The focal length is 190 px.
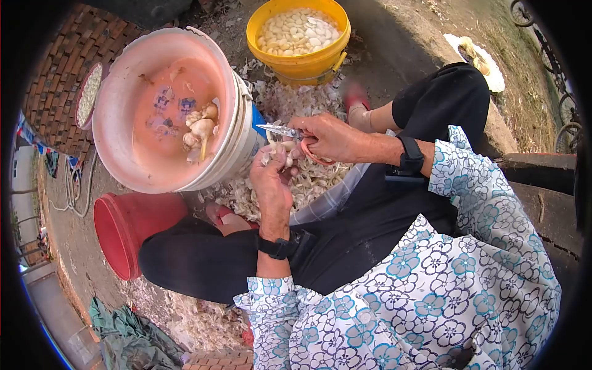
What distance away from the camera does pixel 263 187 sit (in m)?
0.28

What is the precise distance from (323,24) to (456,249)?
591 mm

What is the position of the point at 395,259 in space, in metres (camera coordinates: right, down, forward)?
(0.115, 0.085, 0.197)

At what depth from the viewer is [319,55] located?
0.35 m

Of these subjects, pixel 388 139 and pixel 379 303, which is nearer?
pixel 379 303

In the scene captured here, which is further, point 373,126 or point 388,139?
point 373,126

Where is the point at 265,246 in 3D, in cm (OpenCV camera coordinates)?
(-5.1, 8.8, 27.7)

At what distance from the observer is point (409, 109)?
1.063 feet

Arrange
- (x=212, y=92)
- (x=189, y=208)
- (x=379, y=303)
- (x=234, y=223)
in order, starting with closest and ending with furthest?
(x=379, y=303), (x=212, y=92), (x=234, y=223), (x=189, y=208)

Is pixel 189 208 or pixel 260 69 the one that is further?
pixel 189 208

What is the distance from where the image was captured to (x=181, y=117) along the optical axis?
1.143 feet

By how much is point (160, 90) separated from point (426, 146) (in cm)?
53.3

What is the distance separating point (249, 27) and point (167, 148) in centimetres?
37.7

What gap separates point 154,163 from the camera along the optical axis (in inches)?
12.90

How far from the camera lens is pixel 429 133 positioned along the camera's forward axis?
0.853ft

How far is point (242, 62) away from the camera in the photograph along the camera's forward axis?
62.1cm

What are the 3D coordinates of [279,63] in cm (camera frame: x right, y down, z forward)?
(-4.8, -29.7, 37.8)

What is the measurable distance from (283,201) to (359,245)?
0.13m

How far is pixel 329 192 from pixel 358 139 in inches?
5.65

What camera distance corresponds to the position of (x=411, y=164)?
232mm

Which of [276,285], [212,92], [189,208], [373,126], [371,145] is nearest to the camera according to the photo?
[371,145]

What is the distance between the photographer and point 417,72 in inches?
17.20

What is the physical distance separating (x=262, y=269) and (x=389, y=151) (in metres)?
0.26
